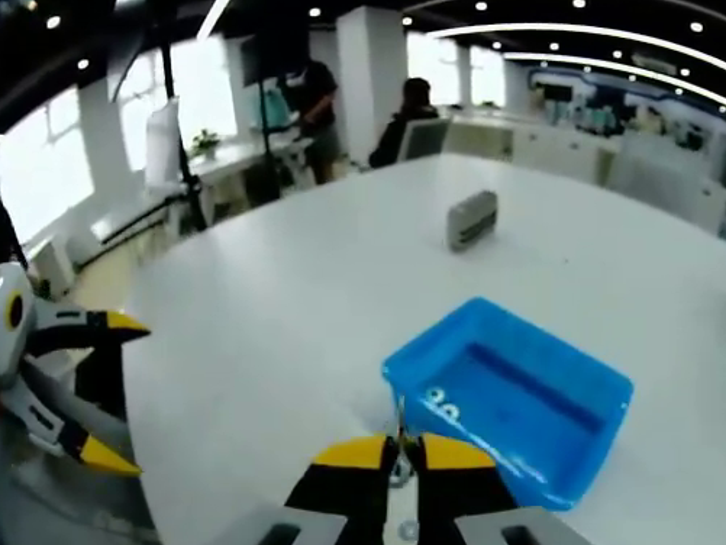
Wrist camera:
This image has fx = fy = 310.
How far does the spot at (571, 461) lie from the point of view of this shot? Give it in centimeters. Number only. 16
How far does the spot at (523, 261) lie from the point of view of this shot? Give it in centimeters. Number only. 41
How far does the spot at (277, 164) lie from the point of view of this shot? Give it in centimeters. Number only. 212
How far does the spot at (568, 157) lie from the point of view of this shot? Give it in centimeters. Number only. 195
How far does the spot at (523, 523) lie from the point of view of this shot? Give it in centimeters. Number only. 4
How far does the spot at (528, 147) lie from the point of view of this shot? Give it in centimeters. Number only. 223
